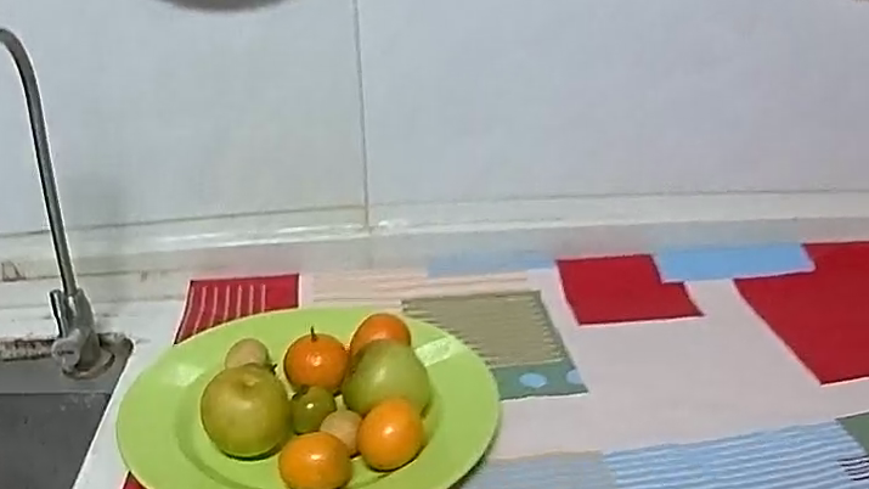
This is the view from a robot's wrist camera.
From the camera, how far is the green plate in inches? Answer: 16.4
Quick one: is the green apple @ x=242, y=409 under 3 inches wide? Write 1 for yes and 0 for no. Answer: 1
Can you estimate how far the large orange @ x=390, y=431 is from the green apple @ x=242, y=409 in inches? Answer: 3.1
